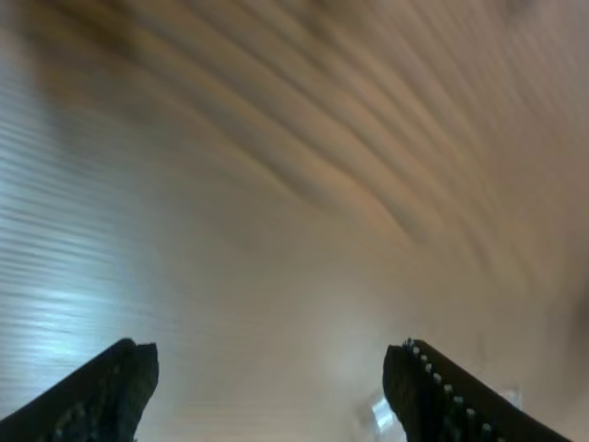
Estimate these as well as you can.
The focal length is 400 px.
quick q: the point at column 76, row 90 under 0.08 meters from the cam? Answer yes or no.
no
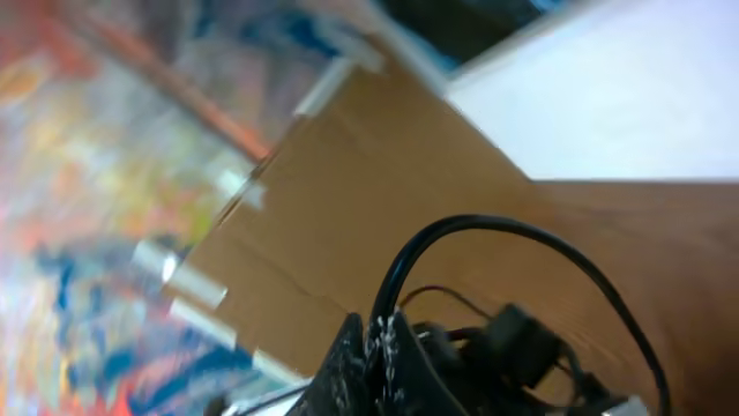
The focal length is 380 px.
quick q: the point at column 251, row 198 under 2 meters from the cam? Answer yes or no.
yes
